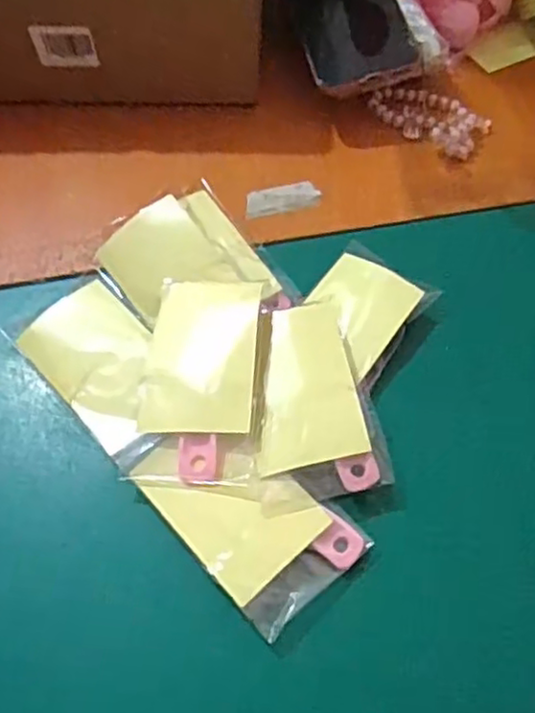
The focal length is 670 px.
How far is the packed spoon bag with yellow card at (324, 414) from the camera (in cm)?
36.4
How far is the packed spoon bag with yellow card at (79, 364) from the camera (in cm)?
38.2
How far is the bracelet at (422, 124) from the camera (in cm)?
50.7
